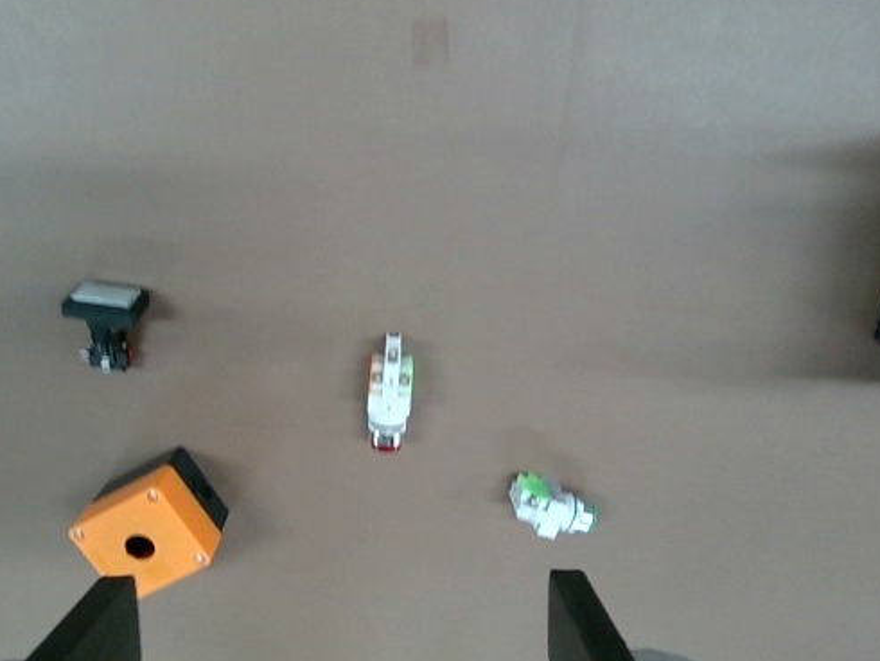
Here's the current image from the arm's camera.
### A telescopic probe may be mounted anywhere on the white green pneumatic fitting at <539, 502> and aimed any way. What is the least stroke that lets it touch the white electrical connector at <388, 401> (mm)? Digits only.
96

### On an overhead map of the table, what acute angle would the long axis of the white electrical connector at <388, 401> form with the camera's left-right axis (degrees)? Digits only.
83

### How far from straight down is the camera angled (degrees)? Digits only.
19

